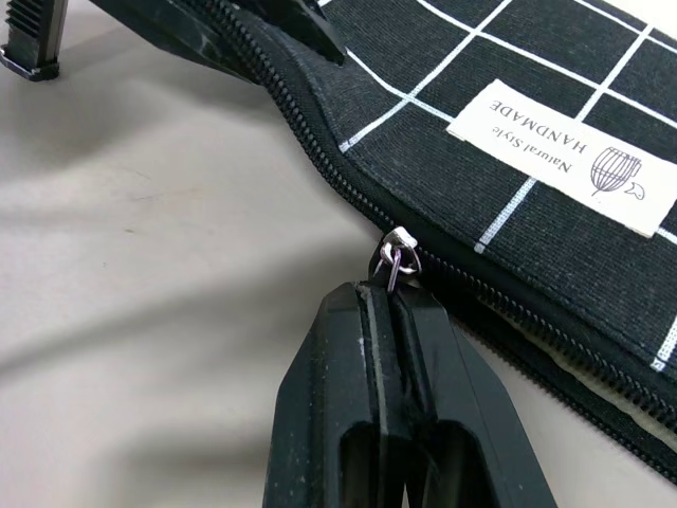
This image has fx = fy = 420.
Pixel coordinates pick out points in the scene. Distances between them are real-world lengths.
[request] How much is the distance from pixel column 326, row 224 to pixel column 187, row 332? No need to be exact.
[reply] 5 centimeters.
[request] Which one is deeper in the image, pixel column 643, row 157 or pixel column 71, row 458?
[reply] Pixel column 643, row 157.
[request] Pixel column 508, row 279 closer than 14 centimeters to the lens? Reply YES or NO.
[reply] YES.
[request] How far from the camera would you say pixel column 157, row 383 is? No need to be exact.
[reply] 10 centimeters.
[request] Does pixel column 187, row 332 sit beyond the 20 centimeters mark from the camera? Reply YES or NO.
[reply] NO.
[request] Pixel column 658, row 233 closer than 21 centimeters to the lens? Reply YES or NO.
[reply] YES.
